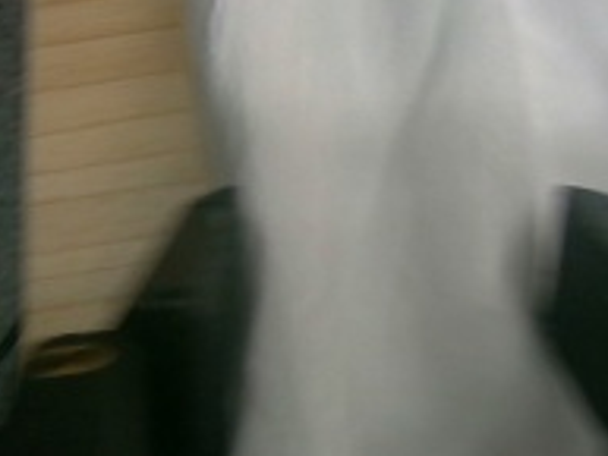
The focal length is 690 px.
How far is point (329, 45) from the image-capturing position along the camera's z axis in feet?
0.41

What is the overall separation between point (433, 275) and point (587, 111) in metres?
0.05

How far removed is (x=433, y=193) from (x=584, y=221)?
0.093ft

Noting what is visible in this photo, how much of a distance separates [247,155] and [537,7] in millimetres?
67

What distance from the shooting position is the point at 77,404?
65 millimetres

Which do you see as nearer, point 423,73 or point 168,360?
point 168,360

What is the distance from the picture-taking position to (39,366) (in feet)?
0.23

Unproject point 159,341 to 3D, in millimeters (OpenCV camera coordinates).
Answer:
(-15, 12, 75)

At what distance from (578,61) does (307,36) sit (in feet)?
0.17

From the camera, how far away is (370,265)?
110mm

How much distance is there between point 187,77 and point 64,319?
50 millimetres

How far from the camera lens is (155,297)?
0.249ft

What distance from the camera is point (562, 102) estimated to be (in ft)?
0.40

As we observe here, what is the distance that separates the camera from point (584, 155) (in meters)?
0.12

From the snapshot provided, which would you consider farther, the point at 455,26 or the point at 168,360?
the point at 455,26

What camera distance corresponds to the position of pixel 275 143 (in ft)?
0.38

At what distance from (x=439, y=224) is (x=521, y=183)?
1.5 cm

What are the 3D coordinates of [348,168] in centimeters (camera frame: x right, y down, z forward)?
(0.8, -1.0, 11.7)

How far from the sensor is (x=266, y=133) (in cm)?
11.6

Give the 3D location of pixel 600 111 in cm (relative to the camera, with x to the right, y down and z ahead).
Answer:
(5.5, -2.2, 12.3)

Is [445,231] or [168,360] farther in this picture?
[445,231]
